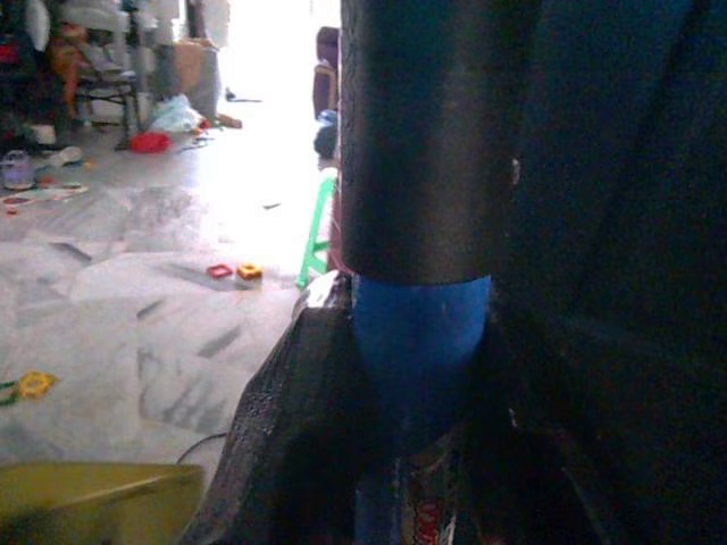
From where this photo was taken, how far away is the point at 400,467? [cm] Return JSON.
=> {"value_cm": 7.7}
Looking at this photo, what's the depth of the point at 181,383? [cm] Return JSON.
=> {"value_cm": 112.0}
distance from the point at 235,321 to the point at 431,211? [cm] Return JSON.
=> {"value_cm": 135.8}
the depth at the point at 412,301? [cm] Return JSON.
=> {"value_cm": 6.3}
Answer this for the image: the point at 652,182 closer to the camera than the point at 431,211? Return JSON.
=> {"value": false}
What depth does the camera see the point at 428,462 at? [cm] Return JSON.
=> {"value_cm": 7.7}
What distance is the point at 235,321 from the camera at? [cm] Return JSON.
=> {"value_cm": 135.1}
